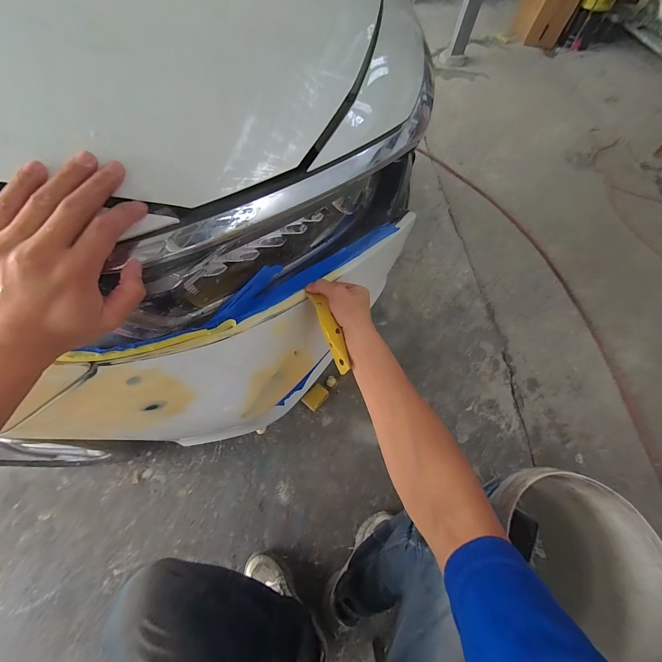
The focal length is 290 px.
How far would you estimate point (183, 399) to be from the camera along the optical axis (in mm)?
405

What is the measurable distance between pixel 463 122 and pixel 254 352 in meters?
2.16

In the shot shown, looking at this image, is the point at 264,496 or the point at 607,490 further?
the point at 264,496

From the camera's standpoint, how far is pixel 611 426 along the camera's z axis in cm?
98.3

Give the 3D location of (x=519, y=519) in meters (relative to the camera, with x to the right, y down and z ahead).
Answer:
(0.421, 0.421, 0.652)

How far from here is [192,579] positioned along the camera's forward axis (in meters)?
0.45

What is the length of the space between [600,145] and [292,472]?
2464 millimetres

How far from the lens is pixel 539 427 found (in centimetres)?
96.3

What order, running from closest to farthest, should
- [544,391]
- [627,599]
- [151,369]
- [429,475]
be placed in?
[429,475] < [151,369] < [627,599] < [544,391]

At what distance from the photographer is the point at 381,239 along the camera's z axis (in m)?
0.54

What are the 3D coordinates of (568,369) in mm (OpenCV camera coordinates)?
(875, 144, 1076)

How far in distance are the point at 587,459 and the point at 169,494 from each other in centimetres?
127.5

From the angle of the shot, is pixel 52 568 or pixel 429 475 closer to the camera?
pixel 429 475

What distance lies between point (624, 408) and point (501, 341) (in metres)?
0.45

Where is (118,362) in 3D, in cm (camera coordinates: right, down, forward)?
(-22.9, 3.4, 31.4)

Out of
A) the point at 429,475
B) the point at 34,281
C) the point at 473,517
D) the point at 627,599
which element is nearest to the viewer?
the point at 34,281

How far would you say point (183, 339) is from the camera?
33.3 centimetres

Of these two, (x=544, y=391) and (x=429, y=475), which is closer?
(x=429, y=475)

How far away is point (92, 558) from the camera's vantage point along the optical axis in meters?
0.73

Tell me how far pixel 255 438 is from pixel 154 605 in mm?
479

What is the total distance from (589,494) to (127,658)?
2.708 feet

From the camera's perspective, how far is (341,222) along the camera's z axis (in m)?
0.51

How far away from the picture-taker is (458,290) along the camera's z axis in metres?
1.19
